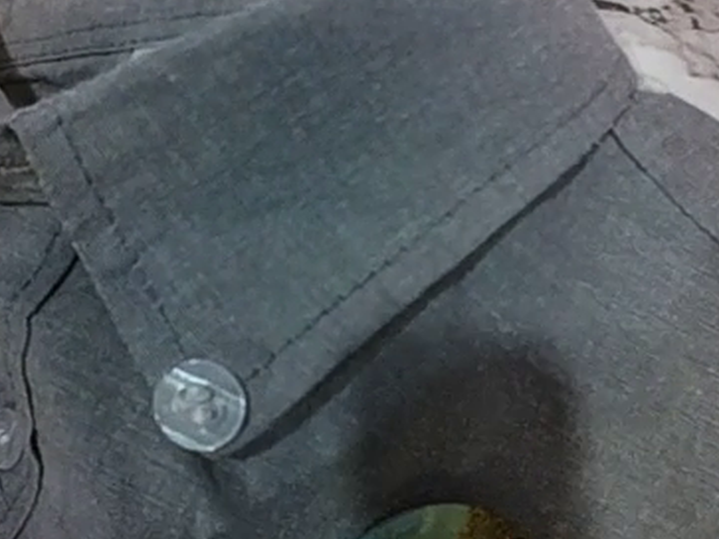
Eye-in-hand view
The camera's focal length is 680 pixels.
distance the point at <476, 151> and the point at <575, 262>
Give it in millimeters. The distance is about 29 millimeters.
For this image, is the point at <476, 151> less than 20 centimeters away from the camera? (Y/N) Y
